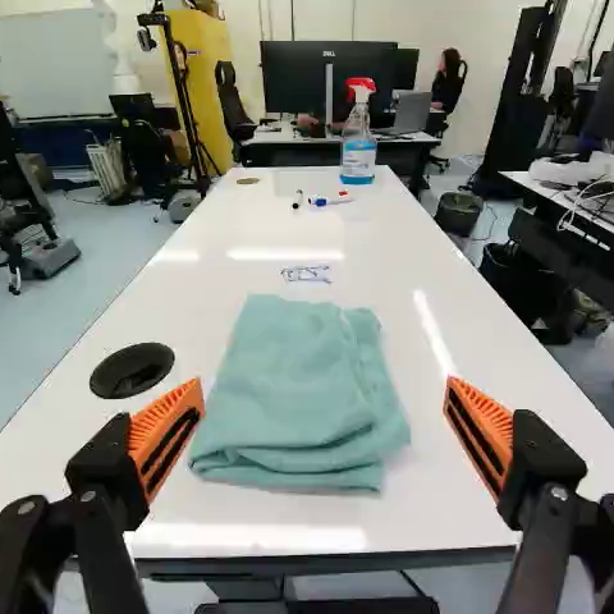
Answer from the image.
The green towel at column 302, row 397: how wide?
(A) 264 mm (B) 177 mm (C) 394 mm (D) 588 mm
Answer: (B)
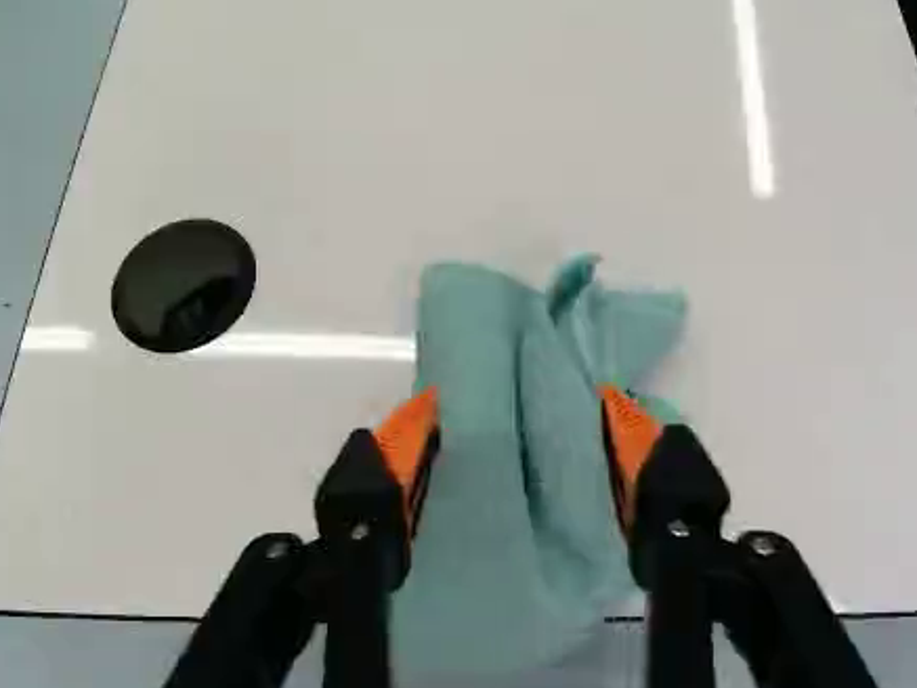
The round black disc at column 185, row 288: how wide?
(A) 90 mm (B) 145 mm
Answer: (A)
